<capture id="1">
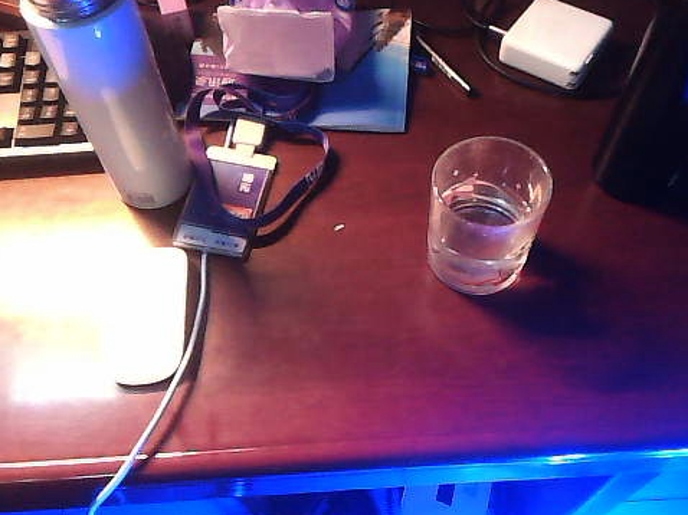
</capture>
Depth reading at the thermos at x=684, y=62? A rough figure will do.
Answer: about 419 millimeters
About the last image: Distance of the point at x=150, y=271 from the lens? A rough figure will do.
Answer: about 504 millimeters
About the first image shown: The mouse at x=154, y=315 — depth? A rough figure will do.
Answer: about 484 millimeters
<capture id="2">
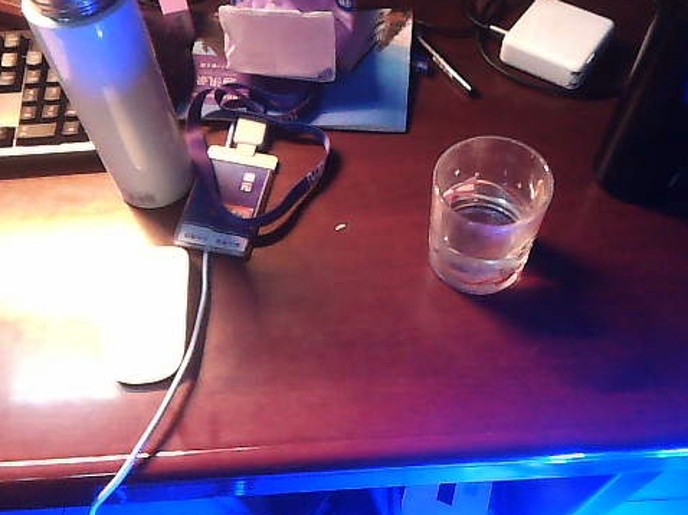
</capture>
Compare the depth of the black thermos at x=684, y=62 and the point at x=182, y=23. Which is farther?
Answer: the point at x=182, y=23
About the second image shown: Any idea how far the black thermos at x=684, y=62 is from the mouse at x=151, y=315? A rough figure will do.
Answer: about 403 millimeters
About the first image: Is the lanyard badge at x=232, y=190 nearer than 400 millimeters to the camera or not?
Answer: no
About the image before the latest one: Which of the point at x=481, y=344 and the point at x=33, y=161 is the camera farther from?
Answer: the point at x=33, y=161
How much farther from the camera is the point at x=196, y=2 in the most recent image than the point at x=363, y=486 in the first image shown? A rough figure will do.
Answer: 250 millimeters
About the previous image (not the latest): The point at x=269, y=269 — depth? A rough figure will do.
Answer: about 510 millimeters
